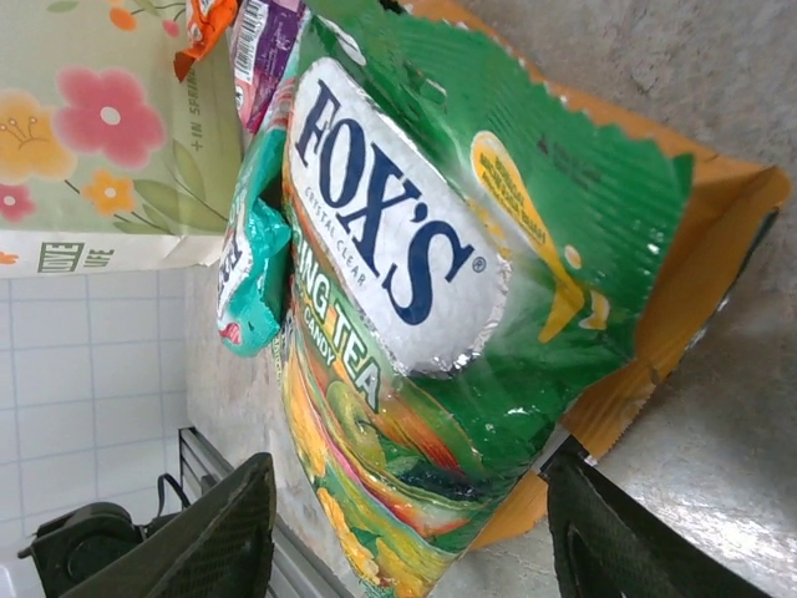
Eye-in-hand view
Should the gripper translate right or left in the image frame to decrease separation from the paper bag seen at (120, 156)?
Left.
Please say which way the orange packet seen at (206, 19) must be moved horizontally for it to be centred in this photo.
Right.
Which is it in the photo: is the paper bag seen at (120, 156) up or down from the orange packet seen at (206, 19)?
Down.
